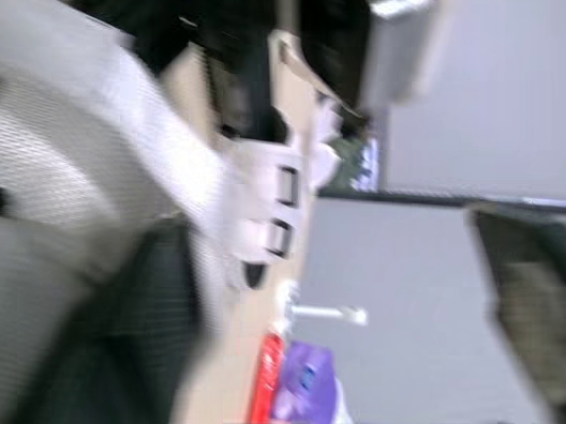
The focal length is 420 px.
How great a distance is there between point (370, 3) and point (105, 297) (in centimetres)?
8.4

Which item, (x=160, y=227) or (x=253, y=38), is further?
(x=253, y=38)

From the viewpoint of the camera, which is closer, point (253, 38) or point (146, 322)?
point (146, 322)

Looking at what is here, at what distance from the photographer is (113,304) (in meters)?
0.07

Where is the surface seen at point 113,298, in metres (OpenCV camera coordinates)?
(-0.028, 0.014, 0.069)

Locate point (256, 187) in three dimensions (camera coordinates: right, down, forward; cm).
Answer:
(-2.0, -1.8, 31.5)

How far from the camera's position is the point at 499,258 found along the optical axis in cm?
9.1

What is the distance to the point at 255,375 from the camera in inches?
18.82

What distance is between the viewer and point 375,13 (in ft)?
0.31

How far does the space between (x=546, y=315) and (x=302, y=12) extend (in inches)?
3.96

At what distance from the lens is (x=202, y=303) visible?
9.1 centimetres

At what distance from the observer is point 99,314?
0.07 meters

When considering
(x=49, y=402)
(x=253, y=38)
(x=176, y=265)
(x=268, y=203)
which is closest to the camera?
(x=49, y=402)

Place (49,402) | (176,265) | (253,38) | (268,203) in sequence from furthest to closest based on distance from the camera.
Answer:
(268,203), (253,38), (176,265), (49,402)

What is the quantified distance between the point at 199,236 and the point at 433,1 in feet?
0.25

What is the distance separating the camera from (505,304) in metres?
0.09

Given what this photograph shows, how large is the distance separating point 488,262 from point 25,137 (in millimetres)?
109

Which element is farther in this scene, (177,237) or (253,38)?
(253,38)

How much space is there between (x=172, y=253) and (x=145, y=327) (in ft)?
0.06

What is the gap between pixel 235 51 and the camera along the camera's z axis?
13.9 cm

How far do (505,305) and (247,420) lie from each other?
428 millimetres

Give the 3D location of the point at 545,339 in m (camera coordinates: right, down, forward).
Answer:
(0.048, 0.023, 0.074)

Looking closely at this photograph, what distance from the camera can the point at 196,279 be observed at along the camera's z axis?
3.55 inches
